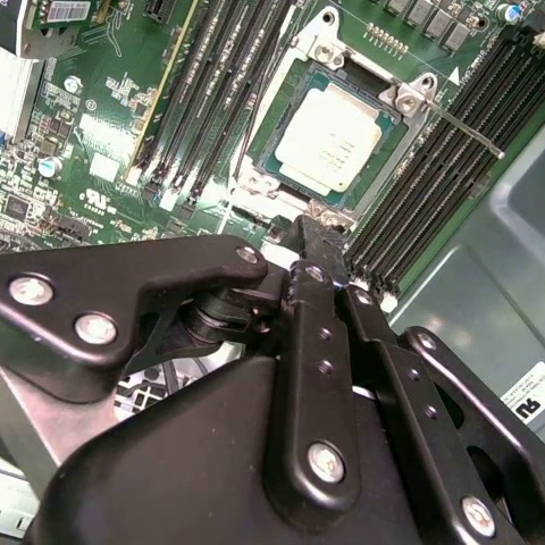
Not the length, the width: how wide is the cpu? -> 4.3 centimeters
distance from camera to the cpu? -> 21.9 centimeters
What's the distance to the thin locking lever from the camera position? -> 22.3 centimeters
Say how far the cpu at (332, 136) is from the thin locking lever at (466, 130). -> 6.8 centimeters
